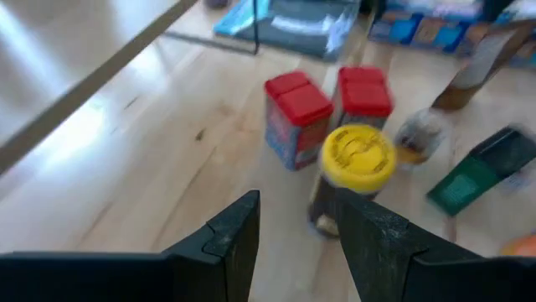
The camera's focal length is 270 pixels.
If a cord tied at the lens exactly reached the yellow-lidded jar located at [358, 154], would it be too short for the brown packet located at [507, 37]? Yes
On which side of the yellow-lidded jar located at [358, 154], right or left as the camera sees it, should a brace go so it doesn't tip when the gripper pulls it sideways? Left
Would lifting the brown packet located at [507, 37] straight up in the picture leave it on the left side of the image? No
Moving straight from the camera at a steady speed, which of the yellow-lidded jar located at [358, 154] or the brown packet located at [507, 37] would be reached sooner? The yellow-lidded jar
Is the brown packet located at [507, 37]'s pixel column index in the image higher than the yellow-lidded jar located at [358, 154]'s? Yes
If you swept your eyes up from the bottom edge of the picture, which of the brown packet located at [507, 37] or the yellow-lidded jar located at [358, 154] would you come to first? The yellow-lidded jar
